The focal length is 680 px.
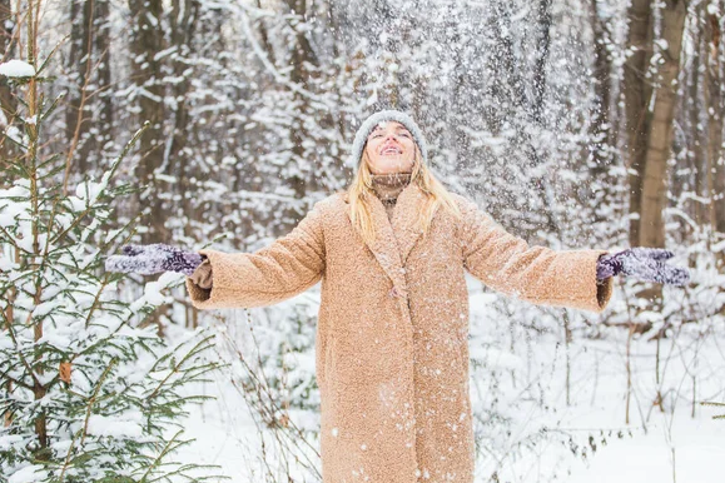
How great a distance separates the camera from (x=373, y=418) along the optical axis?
2.18 meters

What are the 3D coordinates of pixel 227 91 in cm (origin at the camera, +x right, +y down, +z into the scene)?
(-203, -224, 1013)

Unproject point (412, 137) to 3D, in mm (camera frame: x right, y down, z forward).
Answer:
(184, -385, 2488)

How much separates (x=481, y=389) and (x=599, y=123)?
12.2 ft

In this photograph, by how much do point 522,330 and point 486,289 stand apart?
857 millimetres

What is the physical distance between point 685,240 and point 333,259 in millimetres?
10688

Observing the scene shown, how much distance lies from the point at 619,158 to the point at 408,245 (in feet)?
24.1

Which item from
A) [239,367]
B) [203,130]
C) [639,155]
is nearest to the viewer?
[239,367]

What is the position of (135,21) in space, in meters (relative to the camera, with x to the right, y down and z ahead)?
(-3.45, -3.35, 10.28)

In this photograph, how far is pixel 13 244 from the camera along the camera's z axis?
234 cm

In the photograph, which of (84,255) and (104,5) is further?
(104,5)

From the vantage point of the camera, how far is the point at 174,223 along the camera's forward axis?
10.0 metres

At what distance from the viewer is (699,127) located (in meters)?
12.3

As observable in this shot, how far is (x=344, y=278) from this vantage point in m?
2.27

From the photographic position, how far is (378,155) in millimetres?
2418

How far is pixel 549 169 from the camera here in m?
6.58

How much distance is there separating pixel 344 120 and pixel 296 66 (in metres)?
1.40

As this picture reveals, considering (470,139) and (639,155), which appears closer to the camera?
(470,139)

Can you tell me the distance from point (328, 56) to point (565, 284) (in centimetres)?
741

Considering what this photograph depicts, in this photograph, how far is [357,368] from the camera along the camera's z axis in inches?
86.9

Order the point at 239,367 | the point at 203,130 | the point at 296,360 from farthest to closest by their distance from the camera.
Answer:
1. the point at 203,130
2. the point at 239,367
3. the point at 296,360

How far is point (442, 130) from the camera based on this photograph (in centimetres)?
618

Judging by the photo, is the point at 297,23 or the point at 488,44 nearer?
the point at 488,44
